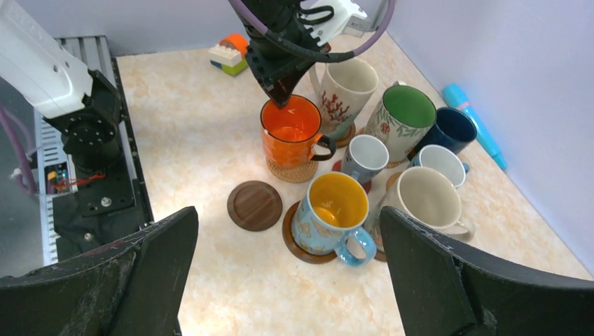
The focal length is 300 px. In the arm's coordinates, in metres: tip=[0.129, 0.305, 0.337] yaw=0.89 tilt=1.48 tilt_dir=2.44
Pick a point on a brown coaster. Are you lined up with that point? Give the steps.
Brown coaster: at (254, 202)
Going straight down, the gripper lands at: (240, 318)
Error right in the picture ≈ 0.005 m
Error up in the picture ≈ 0.172 m
Picture right, in the arm's axes = (cos(yaw), sin(yaw)) = (cos(0.89), sin(0.89)) = (0.629, 0.777)
Picture up, in the arm's axes = (-sin(yaw), cos(yaw)) = (-0.777, 0.629)
Move = error right × picture right + error up × picture up = 0.005 × (0.629, 0.777) + 0.172 × (-0.777, 0.629) = (-0.130, 0.112) m
Goal = tip + move = (0.129, 0.305) + (-0.130, 0.112) = (-0.001, 0.417) m
Length of the move = √((-0.130)² + 0.112²) = 0.172 m
Lined up (within 0.02 m)? 0.172 ≥ 0.02, so no
